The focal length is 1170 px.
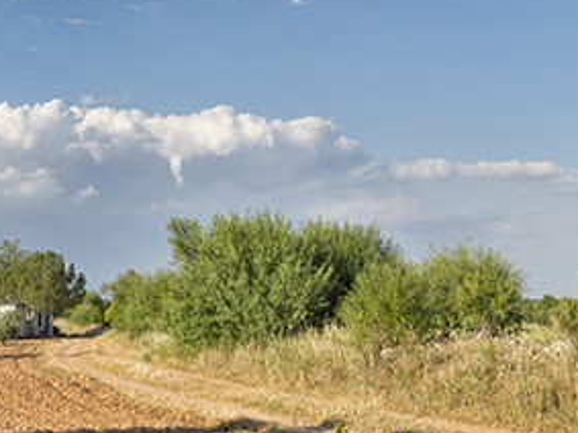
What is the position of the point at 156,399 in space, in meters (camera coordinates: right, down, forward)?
(-3.26, 4.14, 27.08)

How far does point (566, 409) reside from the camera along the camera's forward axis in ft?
67.2

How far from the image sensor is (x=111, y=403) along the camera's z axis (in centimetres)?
2587

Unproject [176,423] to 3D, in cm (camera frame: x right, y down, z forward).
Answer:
(-225, 376, 2181)

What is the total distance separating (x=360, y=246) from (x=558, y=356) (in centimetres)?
1664

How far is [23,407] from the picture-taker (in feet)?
78.4

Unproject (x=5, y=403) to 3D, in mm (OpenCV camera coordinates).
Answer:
(-6169, 3966, 24547)

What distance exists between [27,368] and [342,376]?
13.5 meters

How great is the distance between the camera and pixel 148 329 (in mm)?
53685

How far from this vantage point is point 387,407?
76.0 feet

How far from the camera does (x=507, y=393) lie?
21886 mm

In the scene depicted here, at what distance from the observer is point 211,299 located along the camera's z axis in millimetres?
36473

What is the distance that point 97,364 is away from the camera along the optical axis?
3981cm

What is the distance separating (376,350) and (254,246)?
1018 cm

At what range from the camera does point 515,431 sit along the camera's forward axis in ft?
65.4
